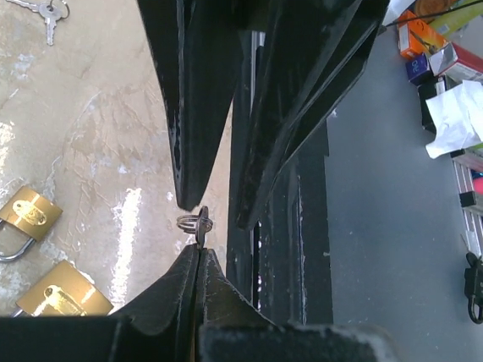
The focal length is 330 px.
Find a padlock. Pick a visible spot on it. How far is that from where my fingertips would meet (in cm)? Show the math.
Where the fingertips would meet: at (199, 254), depth ~ 14.8 cm
Padlock: at (29, 211), depth ~ 25.5 cm
Ahead = object depth - fingertip depth = 25.5 - 14.8 = 10.7 cm
Right of the fingertips ~ -13.9 cm
Down from the fingertips ~ -1.5 cm
Distance = sqrt(ahead**2 + right**2 + down**2) = sqrt(10.7**2 + (-13.9)**2 + (-1.5)**2) = 17.6 cm
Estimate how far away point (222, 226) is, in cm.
36.1
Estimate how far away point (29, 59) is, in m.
0.300
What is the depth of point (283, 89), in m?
0.085
